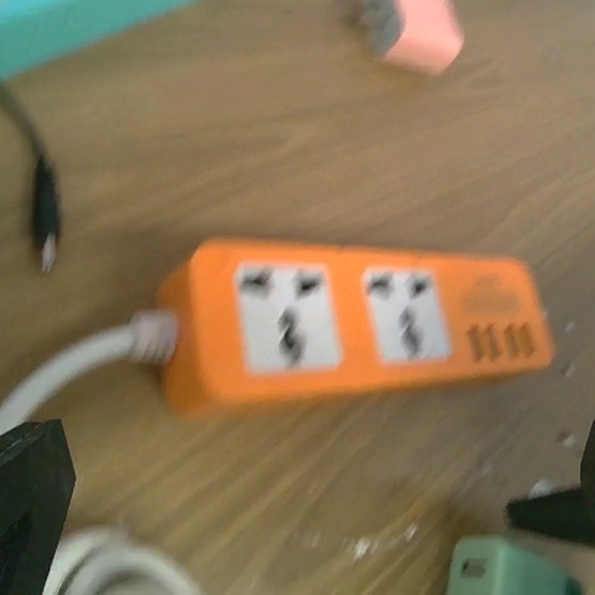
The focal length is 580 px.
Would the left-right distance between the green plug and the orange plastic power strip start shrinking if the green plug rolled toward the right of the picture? no
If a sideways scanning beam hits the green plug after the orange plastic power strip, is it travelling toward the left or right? right
